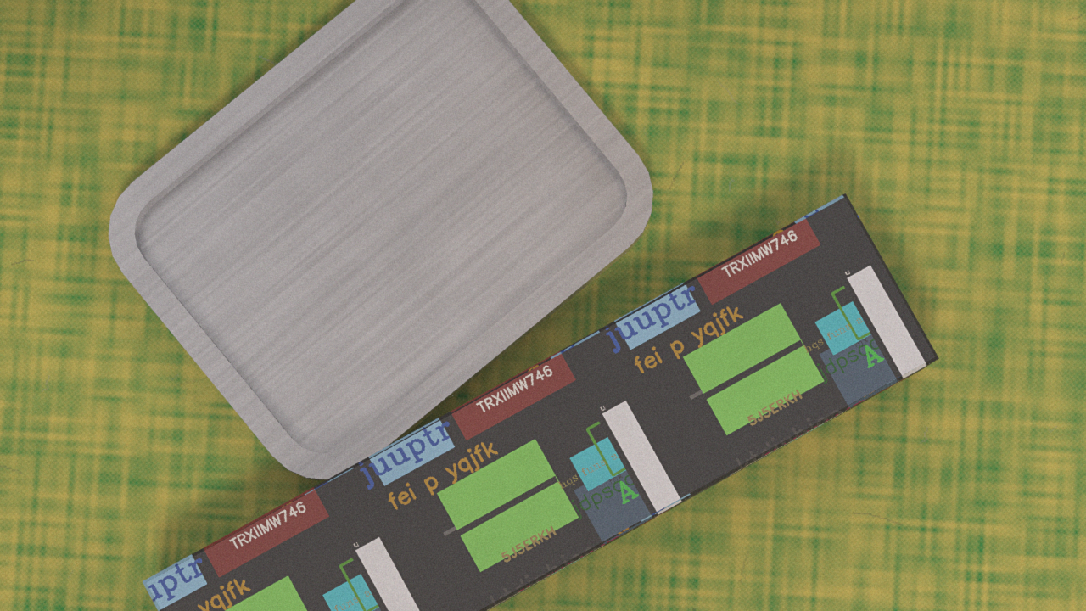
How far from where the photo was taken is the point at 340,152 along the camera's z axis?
0.87 meters

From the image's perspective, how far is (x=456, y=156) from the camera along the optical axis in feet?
2.85

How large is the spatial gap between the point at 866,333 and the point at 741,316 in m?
0.03

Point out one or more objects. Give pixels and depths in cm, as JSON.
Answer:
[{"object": "tray", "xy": [379, 222], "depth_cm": 86.6}]

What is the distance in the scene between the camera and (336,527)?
2.708ft

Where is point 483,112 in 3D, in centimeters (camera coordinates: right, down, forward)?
(-1.6, -5.0, 86.8)

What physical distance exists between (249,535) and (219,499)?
1.54 inches

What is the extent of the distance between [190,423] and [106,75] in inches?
3.70

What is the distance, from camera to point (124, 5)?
874 mm

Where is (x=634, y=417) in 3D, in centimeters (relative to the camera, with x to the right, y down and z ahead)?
(2.3, 2.8, 82.8)

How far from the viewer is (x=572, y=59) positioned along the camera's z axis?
2.864 ft

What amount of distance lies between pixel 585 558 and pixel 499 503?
0.145 feet

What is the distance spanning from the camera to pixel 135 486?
86.2 centimetres

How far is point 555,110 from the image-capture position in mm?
869

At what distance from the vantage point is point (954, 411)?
86.4cm
